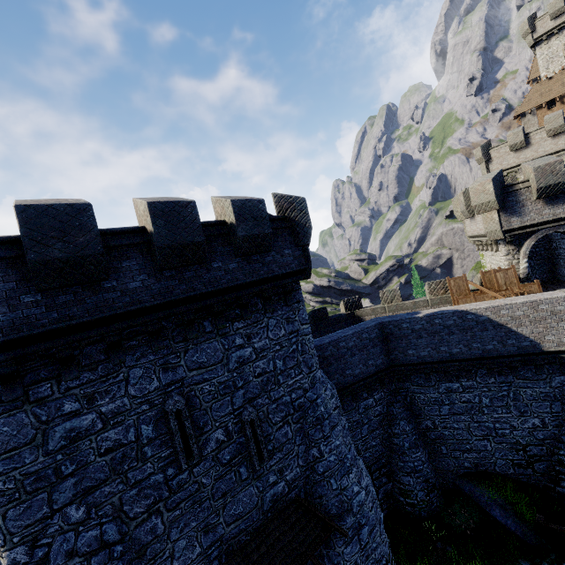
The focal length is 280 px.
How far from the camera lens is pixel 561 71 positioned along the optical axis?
114ft

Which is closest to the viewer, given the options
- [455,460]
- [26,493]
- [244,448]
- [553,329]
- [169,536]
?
[26,493]

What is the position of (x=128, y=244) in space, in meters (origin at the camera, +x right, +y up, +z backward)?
(-4.01, 1.00, -7.35)

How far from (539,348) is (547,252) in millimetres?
10313

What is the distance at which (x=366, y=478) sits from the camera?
11.8 meters

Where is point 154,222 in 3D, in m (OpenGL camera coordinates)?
(-3.36, 1.58, -7.39)

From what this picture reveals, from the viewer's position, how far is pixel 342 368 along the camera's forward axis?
578 inches

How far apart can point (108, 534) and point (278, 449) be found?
17.1ft

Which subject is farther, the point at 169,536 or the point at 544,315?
the point at 544,315

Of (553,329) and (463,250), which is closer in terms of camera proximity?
(553,329)

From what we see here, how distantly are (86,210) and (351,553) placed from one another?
1415 centimetres

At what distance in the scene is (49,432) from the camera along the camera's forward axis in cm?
644

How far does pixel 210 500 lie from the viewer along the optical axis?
8.45 meters

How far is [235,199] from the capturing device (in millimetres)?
8984

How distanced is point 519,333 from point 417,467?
879cm

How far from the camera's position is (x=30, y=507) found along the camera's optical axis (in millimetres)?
6113

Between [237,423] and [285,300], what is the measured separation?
4561mm

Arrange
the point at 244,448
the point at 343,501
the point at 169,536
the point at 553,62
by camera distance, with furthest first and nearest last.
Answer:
the point at 553,62
the point at 343,501
the point at 244,448
the point at 169,536

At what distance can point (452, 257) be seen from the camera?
75.1m

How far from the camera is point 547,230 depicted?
16297mm

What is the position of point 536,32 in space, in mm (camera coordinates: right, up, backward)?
(32091, 31645, -35719)

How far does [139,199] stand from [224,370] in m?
5.75

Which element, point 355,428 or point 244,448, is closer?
point 244,448
